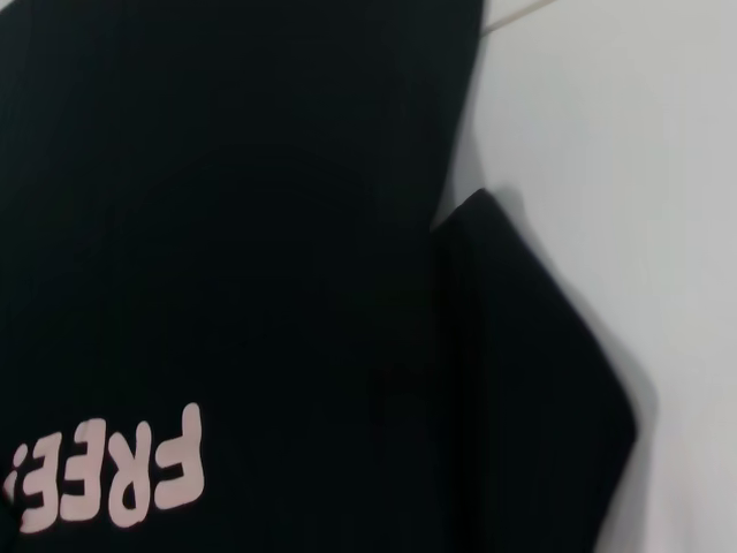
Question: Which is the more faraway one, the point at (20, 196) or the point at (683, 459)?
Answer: The point at (20, 196).

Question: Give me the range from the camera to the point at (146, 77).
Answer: About 49.1 cm.

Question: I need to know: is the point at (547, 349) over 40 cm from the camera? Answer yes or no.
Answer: No.

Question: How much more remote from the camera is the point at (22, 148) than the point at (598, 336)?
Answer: About 32.2 cm.

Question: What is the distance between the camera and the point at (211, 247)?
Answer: About 38.9 cm.

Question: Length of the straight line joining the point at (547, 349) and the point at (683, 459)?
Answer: About 5.8 cm.

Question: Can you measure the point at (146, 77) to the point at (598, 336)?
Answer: About 37.6 cm.

